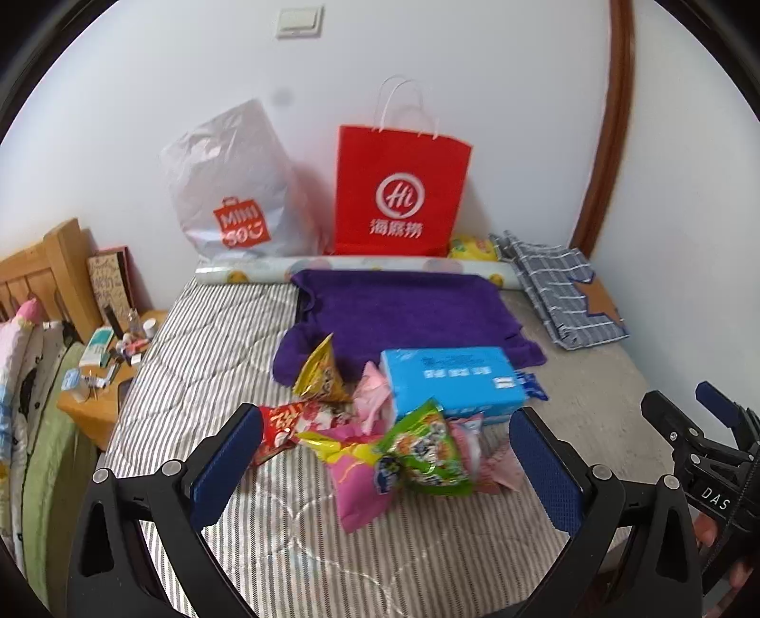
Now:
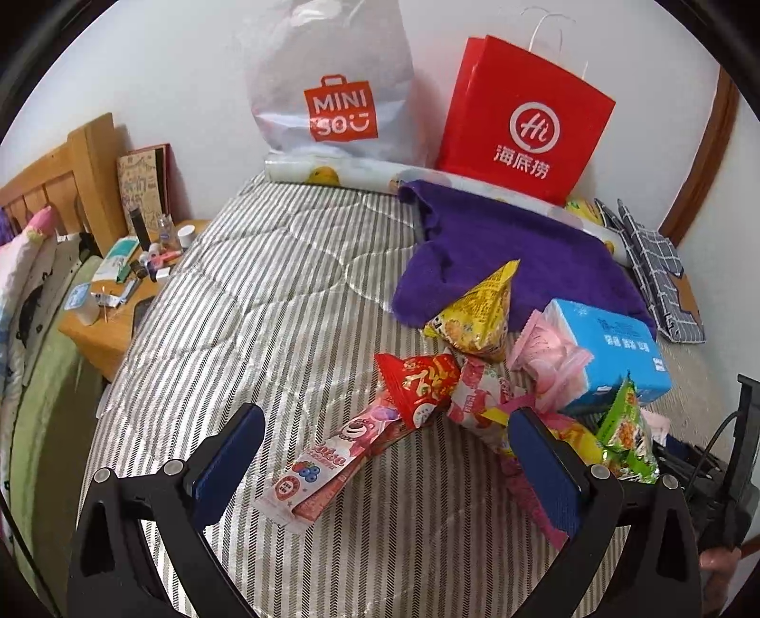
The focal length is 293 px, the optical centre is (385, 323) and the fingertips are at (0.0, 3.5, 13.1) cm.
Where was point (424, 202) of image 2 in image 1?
[304, 289]
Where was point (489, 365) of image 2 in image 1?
[327, 405]
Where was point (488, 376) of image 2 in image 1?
[322, 413]
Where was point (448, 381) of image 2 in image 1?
[296, 418]
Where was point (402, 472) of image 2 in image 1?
[274, 476]
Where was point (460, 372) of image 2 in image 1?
[302, 412]
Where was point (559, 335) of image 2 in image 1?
[381, 378]
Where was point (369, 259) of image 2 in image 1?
[265, 341]
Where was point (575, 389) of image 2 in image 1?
[391, 415]
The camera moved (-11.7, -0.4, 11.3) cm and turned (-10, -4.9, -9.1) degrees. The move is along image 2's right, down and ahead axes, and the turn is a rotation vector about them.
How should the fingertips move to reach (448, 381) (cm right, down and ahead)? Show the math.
Match in image 1: (296, 418)
Lens distortion: too large to triangulate
Depth by eye ~ 18.5 cm
Right of the camera = (x - centre x) * depth / focal length = (448 - 385) * 18.5 / 293 = 4.0 cm
Down from the camera = (y - centre y) * depth / focal length = (381 - 323) * 18.5 / 293 = 3.7 cm
Offset = (right, down, depth) - fingertips = (4.0, 3.7, 18.5) - (0.0, 3.5, 13.1) = (4.0, 0.2, 5.4) cm
Would the fingertips close on that exact spot? no
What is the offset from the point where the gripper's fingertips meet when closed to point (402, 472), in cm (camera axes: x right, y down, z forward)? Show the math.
Match in image 1: (274, 476)
Lens distortion: too large to triangulate
Depth by eye ~ 16.5 cm
Right of the camera ~ 1.1 cm
Down from the camera ~ 9.2 cm
Offset = (right, down, depth) - fingertips = (1.1, 9.2, 16.5) - (0.0, 3.5, 13.1) = (1.1, 5.7, 3.4) cm
Would the fingertips close on that exact spot? no
